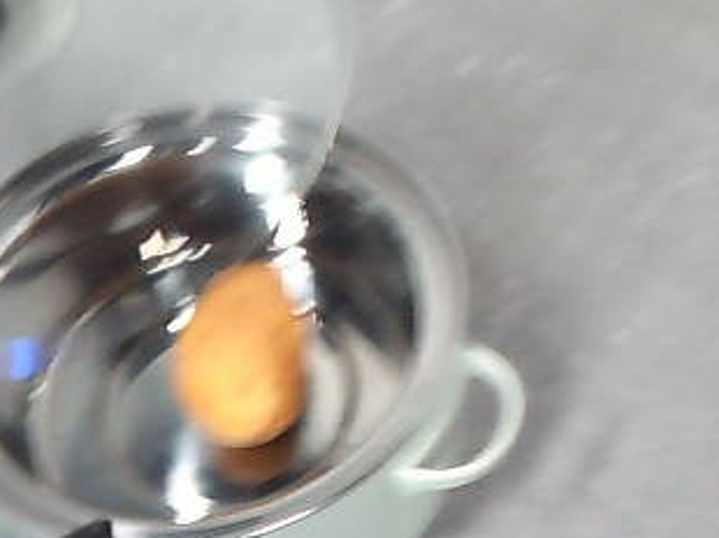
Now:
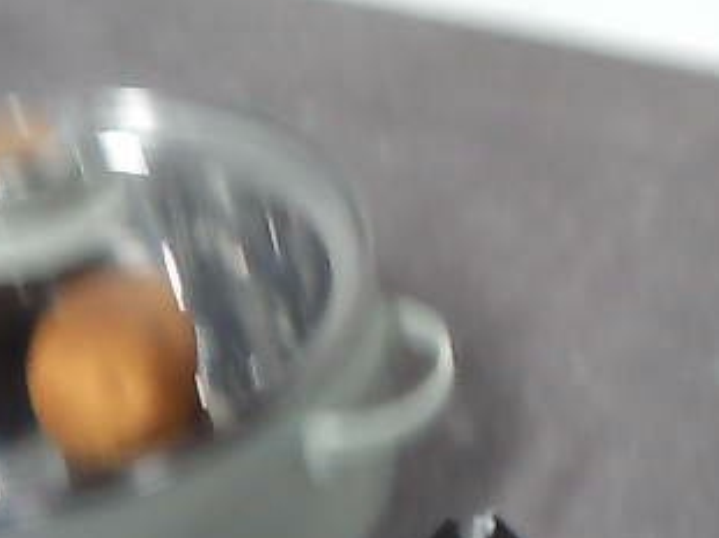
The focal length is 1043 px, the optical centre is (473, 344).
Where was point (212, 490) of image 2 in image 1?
[326, 524]
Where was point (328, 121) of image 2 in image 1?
[414, 27]
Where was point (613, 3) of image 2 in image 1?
out of view
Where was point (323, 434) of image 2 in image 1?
[411, 480]
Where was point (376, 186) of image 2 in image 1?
[457, 114]
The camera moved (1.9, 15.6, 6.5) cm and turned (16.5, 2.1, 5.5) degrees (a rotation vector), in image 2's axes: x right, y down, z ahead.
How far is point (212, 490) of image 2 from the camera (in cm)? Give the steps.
Match in image 1: (326, 524)
Lens distortion: small
With the camera's turn undone = (326, 524) rotated by (-16.5, -2.1, -5.5) degrees = (305, 879)
Parallax in y = 879 - 490 = 389 px
Pixels from centre = 879 - 344 = 535 px
Depth = (focal length · move down - pixels from centre · move ahead) / parallax = (1043 · 15.6 - 535 · 6.5) / 389 = (16270.8 - 3477.5) / 389 = 12793.3 / 389 = 32.9 cm
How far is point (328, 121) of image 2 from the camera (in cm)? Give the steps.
Match in image 1: (414, 27)
Lens distortion: small
With the camera's turn undone = (414, 27) rotated by (-16.5, -2.1, -5.5) degrees = (364, 344)
Parallax in y = 344 - 121 = 223 px
Pixels from centre = 344 - 344 = 0 px
Depth = (focal length · move down - pixels from centre · move ahead) / parallax = (1043 · 15.6 - 0 · 6.5) / 223 = (16270.8 - 0) / 223 = 16270.8 / 223 = 73.0 cm
